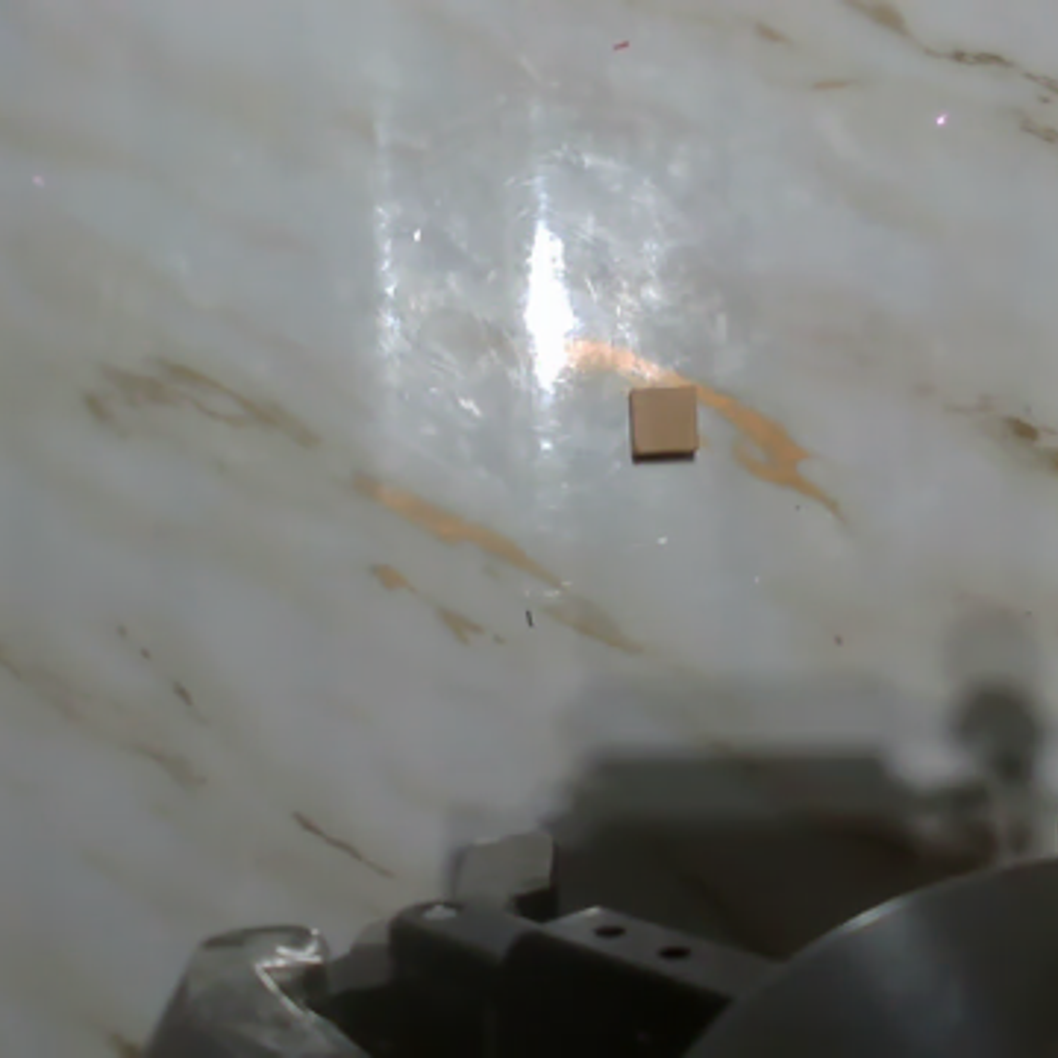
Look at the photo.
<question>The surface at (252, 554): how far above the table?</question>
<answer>about 0.0 centimeters</answer>
